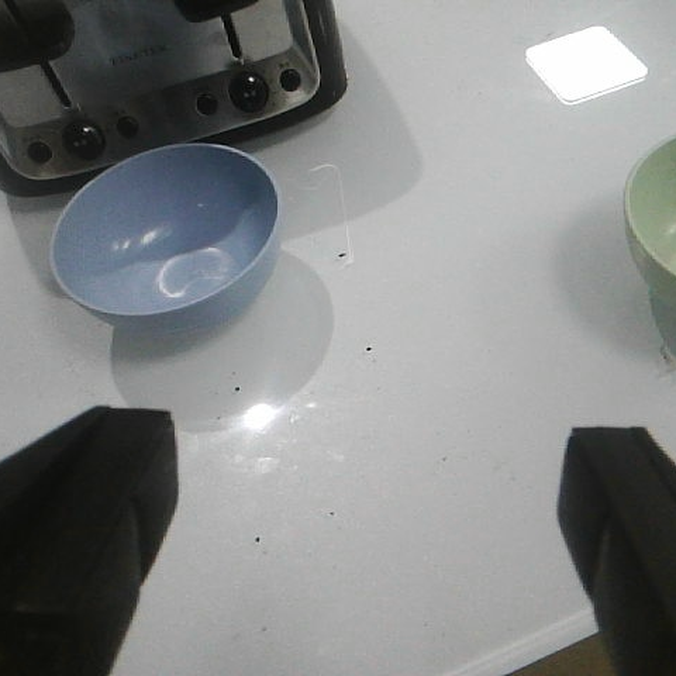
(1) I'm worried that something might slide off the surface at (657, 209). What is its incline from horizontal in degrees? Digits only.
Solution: 66
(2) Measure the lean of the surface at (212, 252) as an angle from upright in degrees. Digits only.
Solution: 83
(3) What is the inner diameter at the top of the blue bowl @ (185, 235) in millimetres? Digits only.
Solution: 129
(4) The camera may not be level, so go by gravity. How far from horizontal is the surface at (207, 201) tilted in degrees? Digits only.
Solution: 55
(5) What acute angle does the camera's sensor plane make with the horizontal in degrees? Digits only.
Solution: 36
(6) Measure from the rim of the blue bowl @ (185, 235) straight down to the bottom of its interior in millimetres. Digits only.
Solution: 51
